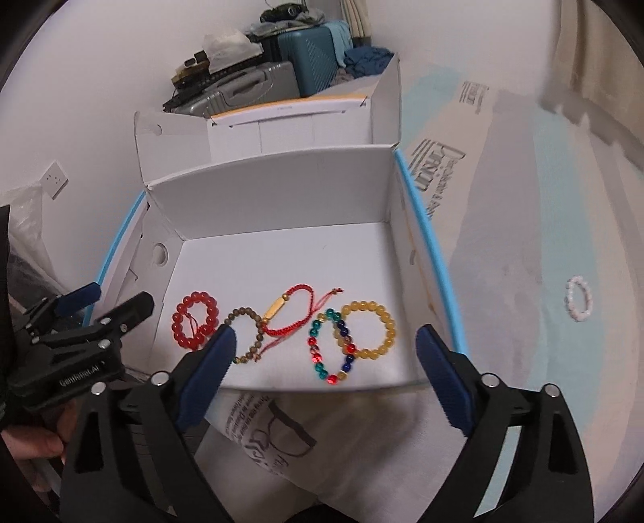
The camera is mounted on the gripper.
(1) What's the z-distance of the spot at pixel x=188, y=340 from the camera in centimetres? Just the number.
Solution: 25.8
(2) Tell me the distance from the camera to the spot at pixel x=323, y=268. In centimetres, please. Just the number.
Solution: 30.6
(3) How far from the camera would you say the spot at pixel x=508, y=382 is in centimetres? Just the number.
Solution: 19.5
